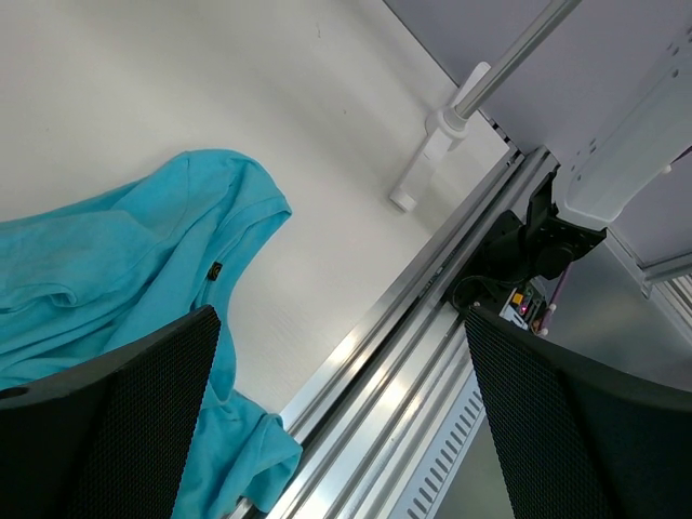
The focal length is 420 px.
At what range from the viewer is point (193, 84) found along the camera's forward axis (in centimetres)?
43.1

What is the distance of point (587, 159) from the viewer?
0.375 m

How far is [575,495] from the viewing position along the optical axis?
8.0 cm

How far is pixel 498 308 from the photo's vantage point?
0.513m

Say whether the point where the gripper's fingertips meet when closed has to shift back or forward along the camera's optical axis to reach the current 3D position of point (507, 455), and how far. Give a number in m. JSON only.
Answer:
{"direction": "back", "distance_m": 0.036}

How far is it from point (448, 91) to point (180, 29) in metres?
0.392

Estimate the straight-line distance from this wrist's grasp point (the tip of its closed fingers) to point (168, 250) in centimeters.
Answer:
21.2

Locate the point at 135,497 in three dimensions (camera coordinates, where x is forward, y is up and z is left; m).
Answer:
(0.091, -0.051, 0.047)

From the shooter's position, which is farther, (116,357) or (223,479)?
(223,479)

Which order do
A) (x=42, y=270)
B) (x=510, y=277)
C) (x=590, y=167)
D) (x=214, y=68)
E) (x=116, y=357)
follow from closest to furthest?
(x=116, y=357)
(x=42, y=270)
(x=590, y=167)
(x=214, y=68)
(x=510, y=277)

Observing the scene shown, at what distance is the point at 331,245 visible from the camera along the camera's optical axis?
17.37 inches

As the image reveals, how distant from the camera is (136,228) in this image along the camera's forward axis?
302mm

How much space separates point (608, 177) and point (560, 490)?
0.353 m

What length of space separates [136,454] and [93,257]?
0.216m

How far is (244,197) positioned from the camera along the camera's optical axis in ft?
1.271

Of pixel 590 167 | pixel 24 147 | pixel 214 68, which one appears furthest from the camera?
pixel 214 68

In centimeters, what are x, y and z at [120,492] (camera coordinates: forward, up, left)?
(8.6, -4.7, 4.7)

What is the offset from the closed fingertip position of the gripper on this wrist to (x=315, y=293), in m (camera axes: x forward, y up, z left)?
(0.263, -0.010, 0.030)

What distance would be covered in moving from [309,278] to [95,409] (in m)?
0.338

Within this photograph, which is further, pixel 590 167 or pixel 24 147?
pixel 590 167

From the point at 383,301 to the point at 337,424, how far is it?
0.136 m

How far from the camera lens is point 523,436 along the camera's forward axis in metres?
0.103

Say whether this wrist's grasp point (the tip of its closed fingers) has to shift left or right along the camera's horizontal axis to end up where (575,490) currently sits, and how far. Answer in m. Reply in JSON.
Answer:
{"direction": "right", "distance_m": 0.046}

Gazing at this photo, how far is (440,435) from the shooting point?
42.0cm

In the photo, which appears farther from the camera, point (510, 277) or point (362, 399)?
point (510, 277)

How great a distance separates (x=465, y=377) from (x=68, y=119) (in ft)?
1.500

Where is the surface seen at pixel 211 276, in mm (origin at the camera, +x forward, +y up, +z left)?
(349, -11, 113)
